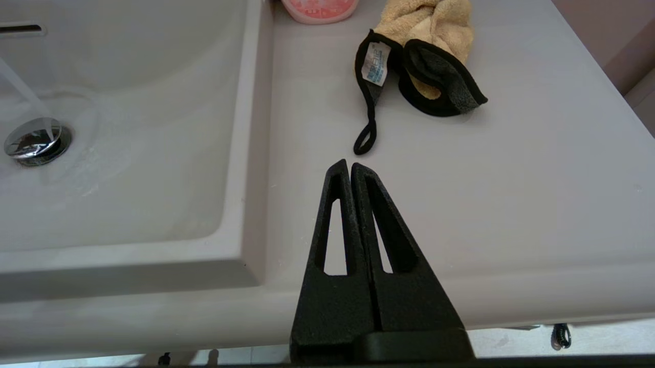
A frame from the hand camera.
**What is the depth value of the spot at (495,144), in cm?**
32.0

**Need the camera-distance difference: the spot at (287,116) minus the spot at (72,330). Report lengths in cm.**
9.9

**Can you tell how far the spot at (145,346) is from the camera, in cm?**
25.1

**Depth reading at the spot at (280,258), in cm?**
27.1

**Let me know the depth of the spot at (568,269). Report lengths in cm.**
25.6

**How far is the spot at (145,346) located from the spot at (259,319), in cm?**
9.1

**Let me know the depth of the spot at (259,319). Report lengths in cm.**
25.1

